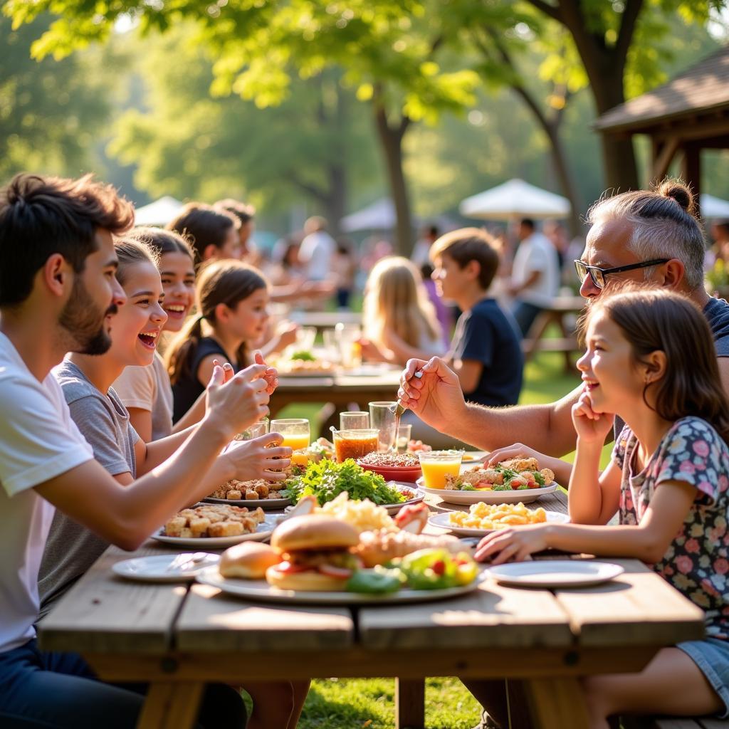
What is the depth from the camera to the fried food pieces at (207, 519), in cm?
279.5
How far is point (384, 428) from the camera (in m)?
4.199
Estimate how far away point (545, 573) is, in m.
2.410
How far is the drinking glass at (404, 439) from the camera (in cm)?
436.7
